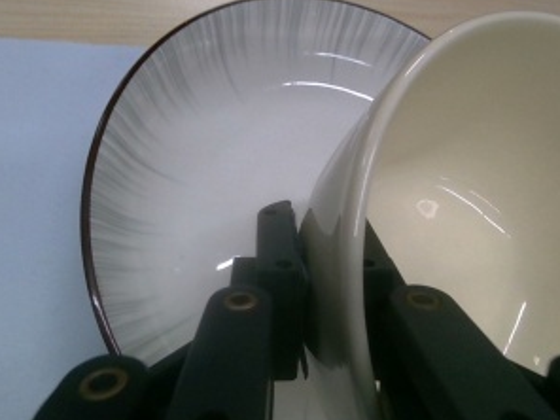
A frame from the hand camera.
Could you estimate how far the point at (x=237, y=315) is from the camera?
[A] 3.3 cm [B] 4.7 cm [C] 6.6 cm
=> [C] 6.6 cm
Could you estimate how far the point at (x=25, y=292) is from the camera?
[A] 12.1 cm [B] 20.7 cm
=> [A] 12.1 cm
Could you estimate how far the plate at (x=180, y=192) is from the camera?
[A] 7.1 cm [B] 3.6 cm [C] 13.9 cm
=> [C] 13.9 cm
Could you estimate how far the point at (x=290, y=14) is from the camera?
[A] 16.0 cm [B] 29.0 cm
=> [A] 16.0 cm
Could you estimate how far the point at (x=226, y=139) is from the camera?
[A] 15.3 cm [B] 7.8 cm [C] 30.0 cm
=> [A] 15.3 cm
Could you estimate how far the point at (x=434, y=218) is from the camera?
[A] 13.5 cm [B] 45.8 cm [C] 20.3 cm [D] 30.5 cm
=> [A] 13.5 cm
